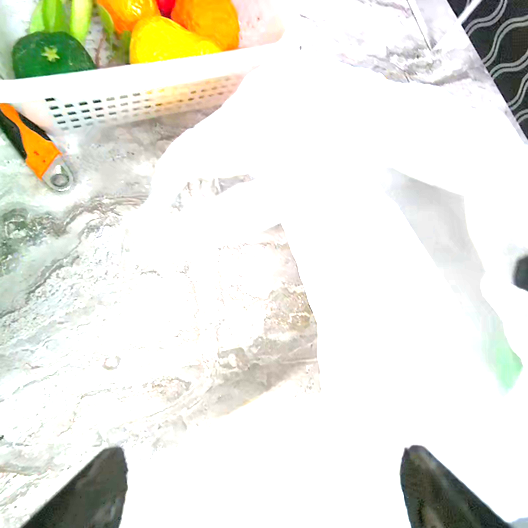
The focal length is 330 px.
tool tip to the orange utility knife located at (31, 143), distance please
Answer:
Something like 12.8 inches.
